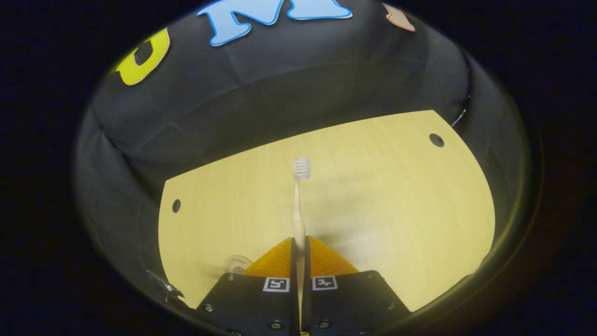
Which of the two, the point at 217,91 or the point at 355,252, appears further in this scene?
the point at 217,91

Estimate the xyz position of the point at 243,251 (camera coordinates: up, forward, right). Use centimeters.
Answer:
(-16.3, 28.0, -10.7)

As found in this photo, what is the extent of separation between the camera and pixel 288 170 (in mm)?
357

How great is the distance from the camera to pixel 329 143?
0.367 meters

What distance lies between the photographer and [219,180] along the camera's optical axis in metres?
0.396

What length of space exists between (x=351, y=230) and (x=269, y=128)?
1.384 feet

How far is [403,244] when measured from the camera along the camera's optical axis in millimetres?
201

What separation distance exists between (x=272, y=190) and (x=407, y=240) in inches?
11.97

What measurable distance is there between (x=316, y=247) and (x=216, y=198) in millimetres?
333

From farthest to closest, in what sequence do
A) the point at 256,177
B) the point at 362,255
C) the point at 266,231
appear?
the point at 256,177
the point at 266,231
the point at 362,255

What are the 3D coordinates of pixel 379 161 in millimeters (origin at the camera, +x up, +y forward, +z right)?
(55, 304, 192)

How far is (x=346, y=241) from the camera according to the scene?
24.4 centimetres

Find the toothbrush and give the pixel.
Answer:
(298, 205)

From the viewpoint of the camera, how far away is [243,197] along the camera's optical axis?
0.350 meters

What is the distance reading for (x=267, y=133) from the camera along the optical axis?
498mm

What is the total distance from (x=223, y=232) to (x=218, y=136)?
375 mm

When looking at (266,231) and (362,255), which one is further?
(266,231)

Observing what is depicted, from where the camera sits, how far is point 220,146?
20.52 inches
